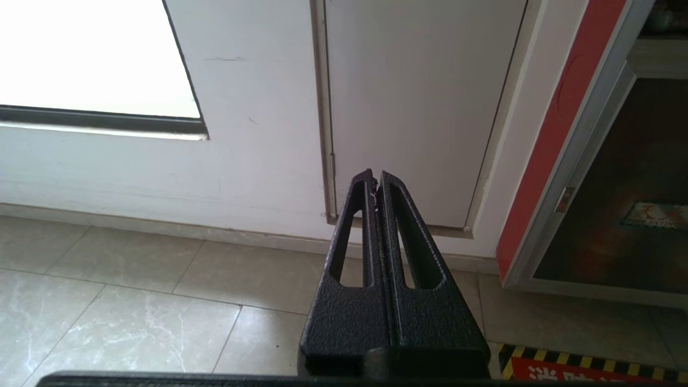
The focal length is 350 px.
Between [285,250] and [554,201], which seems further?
[285,250]

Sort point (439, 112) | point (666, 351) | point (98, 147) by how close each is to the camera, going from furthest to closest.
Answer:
point (98, 147), point (666, 351), point (439, 112)

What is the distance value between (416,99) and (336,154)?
0.336 m

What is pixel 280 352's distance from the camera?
1.228 meters

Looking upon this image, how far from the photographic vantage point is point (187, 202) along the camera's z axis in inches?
59.18

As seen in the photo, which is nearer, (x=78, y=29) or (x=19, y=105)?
(x=78, y=29)

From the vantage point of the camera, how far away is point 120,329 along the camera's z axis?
1.312 meters

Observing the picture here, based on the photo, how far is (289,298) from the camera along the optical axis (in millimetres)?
1384

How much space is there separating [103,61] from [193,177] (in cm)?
48.9

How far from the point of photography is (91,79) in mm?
1265

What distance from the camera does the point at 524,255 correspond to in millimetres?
1093

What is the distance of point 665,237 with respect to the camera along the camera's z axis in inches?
37.69

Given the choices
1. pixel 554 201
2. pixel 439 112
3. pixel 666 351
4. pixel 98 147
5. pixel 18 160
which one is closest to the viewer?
pixel 554 201

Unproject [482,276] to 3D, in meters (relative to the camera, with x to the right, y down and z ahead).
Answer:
(0.555, 0.313, 1.417)

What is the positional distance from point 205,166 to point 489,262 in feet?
3.828

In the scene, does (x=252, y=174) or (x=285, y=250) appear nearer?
(x=252, y=174)

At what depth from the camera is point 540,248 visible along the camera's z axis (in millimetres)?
1061

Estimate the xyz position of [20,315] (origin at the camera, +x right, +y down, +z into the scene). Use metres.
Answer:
(-1.255, 0.451, 1.373)

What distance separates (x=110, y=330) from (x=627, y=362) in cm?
181.0

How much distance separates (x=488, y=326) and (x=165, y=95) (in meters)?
1.416

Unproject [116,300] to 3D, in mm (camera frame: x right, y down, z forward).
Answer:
(-911, 405, 1406)

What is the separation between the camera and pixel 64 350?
4.127 feet

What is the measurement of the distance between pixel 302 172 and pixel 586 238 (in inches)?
36.01
